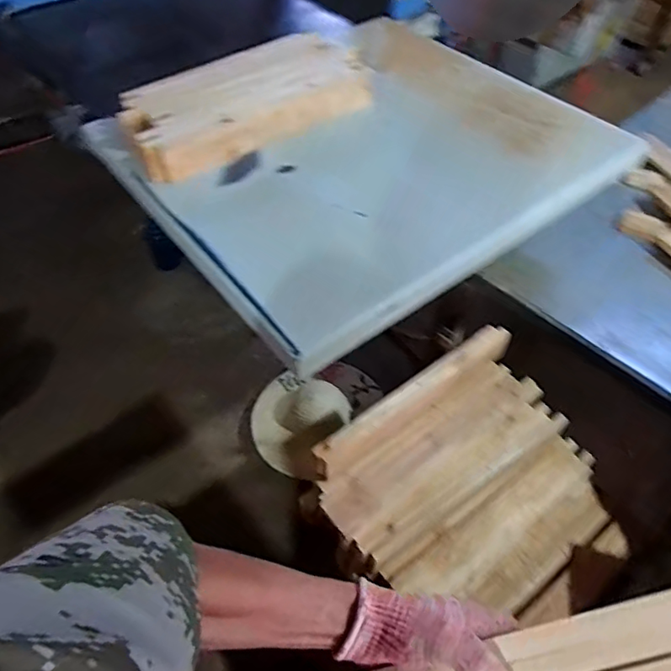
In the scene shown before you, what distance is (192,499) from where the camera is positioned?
1.60 metres

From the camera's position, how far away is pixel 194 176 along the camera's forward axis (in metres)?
1.03

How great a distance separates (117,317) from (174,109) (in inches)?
40.30

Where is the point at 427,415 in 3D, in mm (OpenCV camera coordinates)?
(190, 166, 1096)

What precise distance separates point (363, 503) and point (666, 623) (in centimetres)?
60.2

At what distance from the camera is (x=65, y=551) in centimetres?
29.4

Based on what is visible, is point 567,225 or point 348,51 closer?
point 348,51

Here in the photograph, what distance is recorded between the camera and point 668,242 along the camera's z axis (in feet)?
4.14

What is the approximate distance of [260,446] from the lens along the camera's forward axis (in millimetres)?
1607

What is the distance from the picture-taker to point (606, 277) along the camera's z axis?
1.34 meters

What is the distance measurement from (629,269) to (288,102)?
2.991 feet

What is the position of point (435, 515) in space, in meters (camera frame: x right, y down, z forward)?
(0.188, 0.339, 0.997)

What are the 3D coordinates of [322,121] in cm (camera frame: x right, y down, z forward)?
(-2.7, -45.7, 113.0)

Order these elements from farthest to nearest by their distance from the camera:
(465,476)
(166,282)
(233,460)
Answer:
(166,282), (233,460), (465,476)

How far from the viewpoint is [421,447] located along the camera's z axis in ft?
3.36

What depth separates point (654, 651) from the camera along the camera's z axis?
38.6cm

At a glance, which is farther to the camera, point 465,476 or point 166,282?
point 166,282

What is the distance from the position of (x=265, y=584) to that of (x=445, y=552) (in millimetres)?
641

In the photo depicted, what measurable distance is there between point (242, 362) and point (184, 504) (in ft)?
1.63

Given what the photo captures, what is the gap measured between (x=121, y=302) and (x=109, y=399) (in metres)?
0.40

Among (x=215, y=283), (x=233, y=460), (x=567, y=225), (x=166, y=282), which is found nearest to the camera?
(x=215, y=283)

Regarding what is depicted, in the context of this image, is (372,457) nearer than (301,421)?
Yes

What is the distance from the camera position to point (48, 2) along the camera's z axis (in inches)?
65.17
